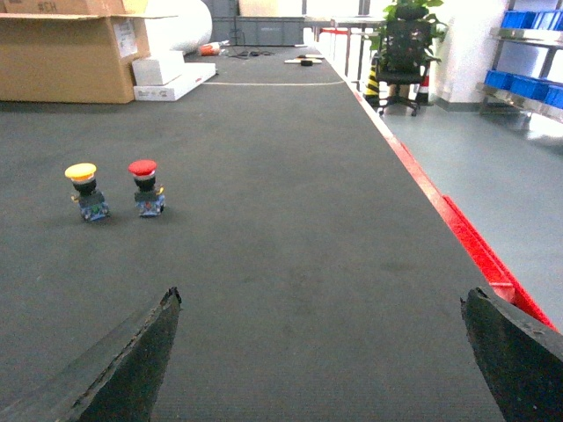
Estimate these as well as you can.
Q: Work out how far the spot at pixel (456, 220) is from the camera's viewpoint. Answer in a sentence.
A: Its depth is about 53.9 centimetres.
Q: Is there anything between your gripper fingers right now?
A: No, nothing.
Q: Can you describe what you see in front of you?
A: I'm looking along a large dark grey table with a red edge on its right side, and two small bottle-like objects stand on it towards the left. A brown cardboard box and some white items sit farther back on the left. Beyond the table there's a grey floor with an office chair, a green plant and blue bins on the right.
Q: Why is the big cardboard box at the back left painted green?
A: It isn't green; the cardboard box is plain brown.
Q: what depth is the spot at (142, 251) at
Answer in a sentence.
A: I'd say 46.1 centimetres.
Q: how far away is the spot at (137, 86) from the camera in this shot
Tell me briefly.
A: Estimated at 116.5 centimetres.
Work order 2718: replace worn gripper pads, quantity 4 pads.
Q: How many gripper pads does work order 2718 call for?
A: Work order 2718 calls for 4 pads.
